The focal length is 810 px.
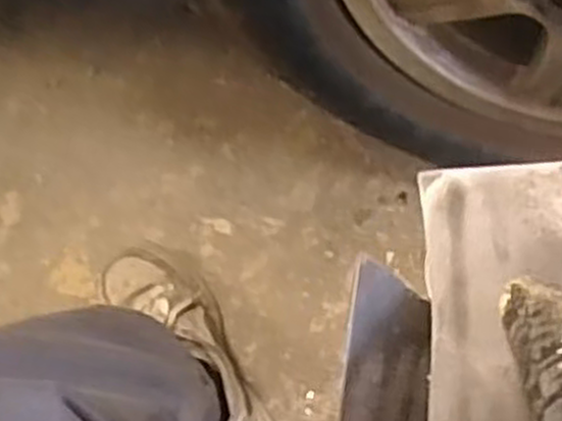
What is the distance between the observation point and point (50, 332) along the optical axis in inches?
24.43

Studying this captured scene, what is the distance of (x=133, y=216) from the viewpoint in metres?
0.979

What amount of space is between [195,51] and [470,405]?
0.785 meters

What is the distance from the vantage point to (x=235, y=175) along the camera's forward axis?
96.9 centimetres

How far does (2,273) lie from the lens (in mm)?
987

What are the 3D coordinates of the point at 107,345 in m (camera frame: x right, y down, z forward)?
(-0.121, 0.103, 0.662)

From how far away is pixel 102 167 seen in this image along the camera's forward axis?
3.298 ft

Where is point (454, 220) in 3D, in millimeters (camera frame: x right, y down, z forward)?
(65, 3, 303)

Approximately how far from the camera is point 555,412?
9.85 inches

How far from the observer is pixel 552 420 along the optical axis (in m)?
0.250

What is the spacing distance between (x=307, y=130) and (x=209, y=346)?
27.9 centimetres

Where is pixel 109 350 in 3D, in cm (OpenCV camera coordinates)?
(-11.9, 10.7, 66.0)

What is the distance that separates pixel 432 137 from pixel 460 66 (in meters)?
0.082

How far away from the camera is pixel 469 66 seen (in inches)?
29.10

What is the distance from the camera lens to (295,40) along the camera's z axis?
0.702 metres
